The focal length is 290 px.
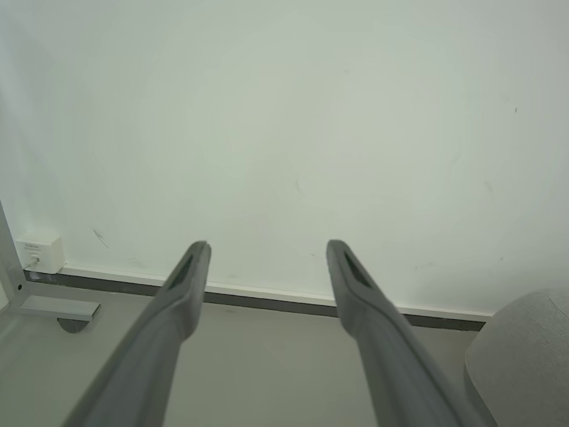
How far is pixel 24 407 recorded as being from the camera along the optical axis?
0.464 meters

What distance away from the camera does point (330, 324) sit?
2.626 ft

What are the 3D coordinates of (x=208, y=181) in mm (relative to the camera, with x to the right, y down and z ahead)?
(-169, -73, 640)

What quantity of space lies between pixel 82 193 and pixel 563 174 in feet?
3.602

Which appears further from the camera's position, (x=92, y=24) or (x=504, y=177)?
(x=504, y=177)

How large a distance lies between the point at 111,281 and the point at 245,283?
1.188ft

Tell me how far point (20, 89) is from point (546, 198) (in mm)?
1175

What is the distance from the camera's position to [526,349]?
490mm

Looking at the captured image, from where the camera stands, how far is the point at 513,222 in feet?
2.351

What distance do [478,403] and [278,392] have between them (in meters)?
0.389

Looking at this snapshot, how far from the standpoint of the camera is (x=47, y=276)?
2.301 ft

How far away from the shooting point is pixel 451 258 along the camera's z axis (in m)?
0.757

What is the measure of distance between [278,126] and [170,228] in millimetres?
350

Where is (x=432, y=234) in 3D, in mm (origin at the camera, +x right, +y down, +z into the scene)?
(360, 51, 723)

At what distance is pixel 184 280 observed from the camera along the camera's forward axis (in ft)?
0.277

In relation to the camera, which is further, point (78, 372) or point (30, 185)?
point (30, 185)

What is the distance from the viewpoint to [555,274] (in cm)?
79.1

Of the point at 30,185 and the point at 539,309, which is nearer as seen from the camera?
the point at 539,309

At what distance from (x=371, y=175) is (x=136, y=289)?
2.193 feet

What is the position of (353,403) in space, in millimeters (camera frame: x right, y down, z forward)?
(149, 408, 606)

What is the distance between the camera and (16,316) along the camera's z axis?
61.6 centimetres
